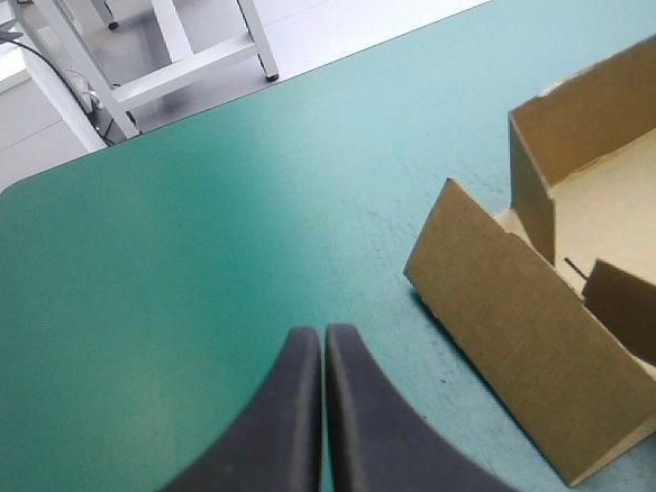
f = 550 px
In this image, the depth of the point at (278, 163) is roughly 56.4 cm.
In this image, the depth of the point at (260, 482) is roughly 6.6 cm.
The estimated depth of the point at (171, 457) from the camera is 40.3 cm.
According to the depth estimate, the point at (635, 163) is 44.2 cm from the camera.
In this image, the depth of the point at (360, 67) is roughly 63.2 cm.
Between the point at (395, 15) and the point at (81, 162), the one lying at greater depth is the point at (395, 15).
